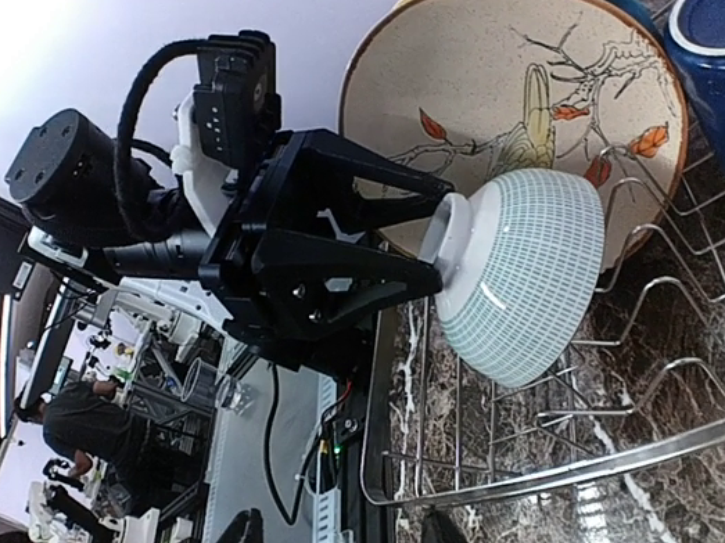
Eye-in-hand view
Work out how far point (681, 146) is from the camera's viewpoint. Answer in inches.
8.1 inches

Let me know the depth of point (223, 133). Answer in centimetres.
17.4 centimetres

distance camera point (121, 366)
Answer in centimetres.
320.4 centimetres

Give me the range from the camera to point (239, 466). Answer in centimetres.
69.5 centimetres

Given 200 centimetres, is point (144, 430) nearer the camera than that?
Nope

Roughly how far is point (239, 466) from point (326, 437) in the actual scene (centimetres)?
27.3 centimetres

